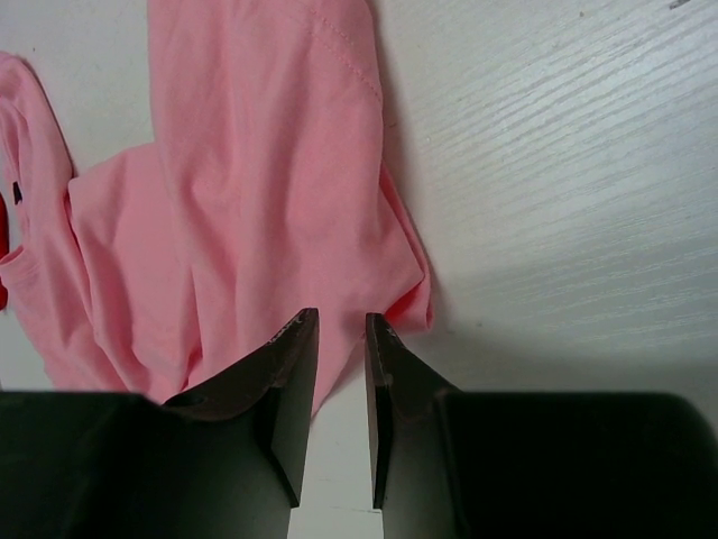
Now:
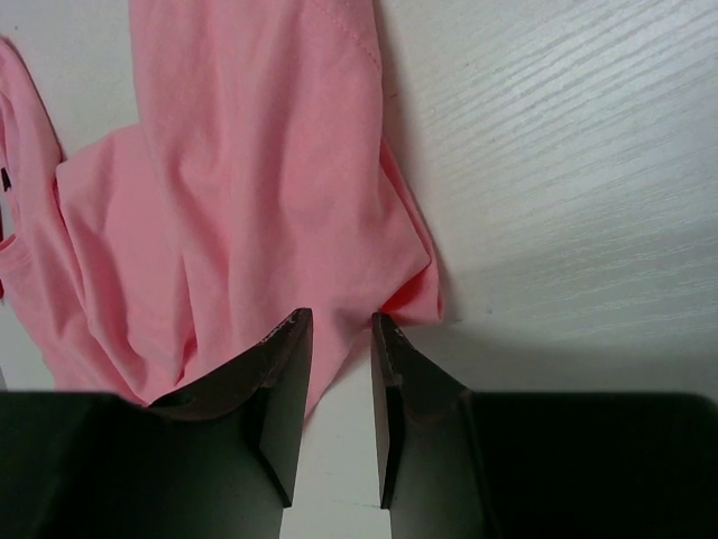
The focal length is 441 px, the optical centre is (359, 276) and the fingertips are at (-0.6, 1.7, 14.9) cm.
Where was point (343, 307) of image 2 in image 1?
[343, 319]
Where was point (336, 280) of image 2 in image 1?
[336, 293]
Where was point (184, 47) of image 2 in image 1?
[199, 76]
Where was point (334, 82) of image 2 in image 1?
[339, 113]
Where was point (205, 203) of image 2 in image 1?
[215, 220]
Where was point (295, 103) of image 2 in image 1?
[303, 131]
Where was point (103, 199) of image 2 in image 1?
[114, 213]
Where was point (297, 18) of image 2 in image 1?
[306, 54]
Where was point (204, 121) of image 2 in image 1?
[216, 144]
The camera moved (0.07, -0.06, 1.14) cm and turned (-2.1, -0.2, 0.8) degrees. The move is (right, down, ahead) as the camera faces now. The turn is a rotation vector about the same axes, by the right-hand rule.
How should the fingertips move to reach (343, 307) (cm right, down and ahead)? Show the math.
Match in image 1: (343, 319)
Lens distortion: small
Without the rotation = (343, 319) rotated by (2.1, 0.2, -0.8) degrees = (345, 303)
Parallax in y = 303 - 307 = -4 px, too small to triangulate
Depth by eye ≈ 15.7 cm
Right of the camera = (x - centre x) * depth / focal length = (343 - 359) * 15.7 / 441 = -0.6 cm
Down from the camera = (y - centre y) * depth / focal length = (307 - 276) * 15.7 / 441 = 1.1 cm
From the fingertips = (right, down, depth) - fingertips = (-0.6, 1.1, 15.7) - (-0.6, 1.7, 14.9) = (0.0, -0.6, 0.8) cm
Is that point where the fingertips would close? maybe
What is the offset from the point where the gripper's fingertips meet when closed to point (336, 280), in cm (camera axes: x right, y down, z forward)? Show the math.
Match in image 1: (336, 293)
Lens distortion: small
Without the rotation = (336, 293) rotated by (2.1, 0.2, -0.8) degrees = (338, 277)
Parallax in y = 277 - 280 = -3 px, too small to triangulate
Depth by eye ≈ 15.5 cm
Right of the camera = (x - centre x) * depth / focal length = (336 - 359) * 15.5 / 441 = -0.8 cm
Down from the camera = (y - centre y) * depth / focal length = (280 - 276) * 15.5 / 441 = 0.1 cm
From the fingertips = (right, down, depth) - fingertips = (-0.8, 0.1, 15.5) - (-0.6, 1.7, 14.9) = (-0.2, -1.6, 0.6) cm
Is that point where the fingertips would close? no
